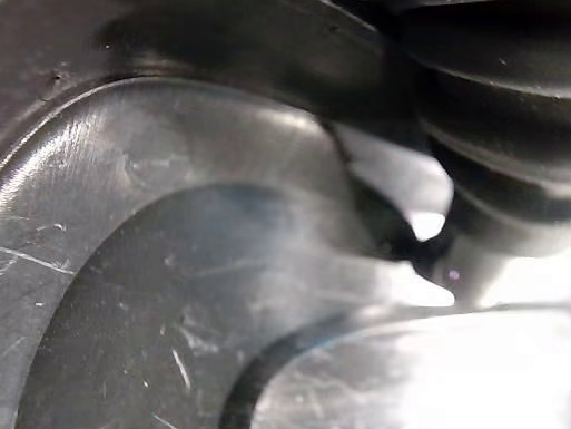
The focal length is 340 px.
What distance is pixel (184, 15) from the camera at?

About 7.9 centimetres.

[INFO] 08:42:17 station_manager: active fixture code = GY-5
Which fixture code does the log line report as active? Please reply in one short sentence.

The active fixture code is GY-5.

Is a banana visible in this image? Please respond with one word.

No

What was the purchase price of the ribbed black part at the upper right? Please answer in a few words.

The photo cannot tell.

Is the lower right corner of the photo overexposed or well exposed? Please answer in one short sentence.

The lower right corner is overexposed.

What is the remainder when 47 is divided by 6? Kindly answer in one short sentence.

The remainder is 5.

i need the depth for pixel (35, 264)

About 8.0 centimetres.

In this picture, how far from the camera is the spot at (169, 296)?

About 8.8 centimetres.

